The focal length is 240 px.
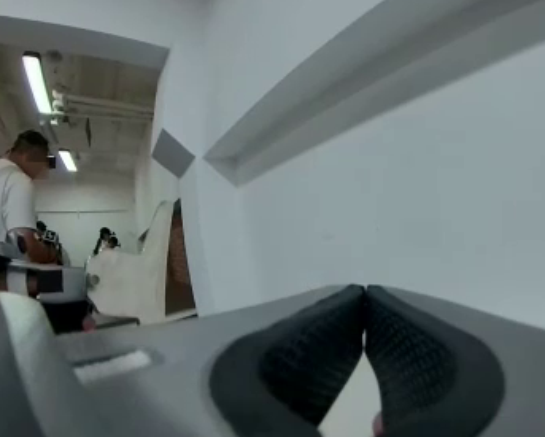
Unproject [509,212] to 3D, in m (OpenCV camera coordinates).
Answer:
(0.428, 0.012, 0.305)

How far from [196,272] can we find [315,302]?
4.356ft

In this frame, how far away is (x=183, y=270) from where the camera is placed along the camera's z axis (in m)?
2.657

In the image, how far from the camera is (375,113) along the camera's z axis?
0.535 meters

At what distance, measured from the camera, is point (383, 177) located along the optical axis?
0.540 m

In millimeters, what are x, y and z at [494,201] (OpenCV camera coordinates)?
(412, -13, 325)

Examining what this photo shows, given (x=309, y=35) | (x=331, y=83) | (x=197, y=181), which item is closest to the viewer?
(x=309, y=35)

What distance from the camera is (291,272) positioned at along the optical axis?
91.9cm

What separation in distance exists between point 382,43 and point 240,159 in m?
0.874

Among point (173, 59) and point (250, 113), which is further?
point (173, 59)

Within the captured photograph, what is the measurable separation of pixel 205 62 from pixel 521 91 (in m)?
1.417

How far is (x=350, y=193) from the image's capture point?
25.14 inches

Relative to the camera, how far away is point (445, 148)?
1.296ft

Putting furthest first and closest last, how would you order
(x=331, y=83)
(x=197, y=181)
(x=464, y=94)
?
1. (x=197, y=181)
2. (x=331, y=83)
3. (x=464, y=94)

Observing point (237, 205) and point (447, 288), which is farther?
point (237, 205)

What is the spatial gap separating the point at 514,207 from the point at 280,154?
776 millimetres

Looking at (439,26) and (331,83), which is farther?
(331,83)

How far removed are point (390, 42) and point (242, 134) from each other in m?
0.668

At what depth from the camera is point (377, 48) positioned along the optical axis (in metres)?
0.457

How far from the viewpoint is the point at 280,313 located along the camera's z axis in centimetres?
9.7

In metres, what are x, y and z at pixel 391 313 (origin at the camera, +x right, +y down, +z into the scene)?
(0.043, 0.039, 0.086)

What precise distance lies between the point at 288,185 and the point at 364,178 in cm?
34.3

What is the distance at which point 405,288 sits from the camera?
0.526 meters
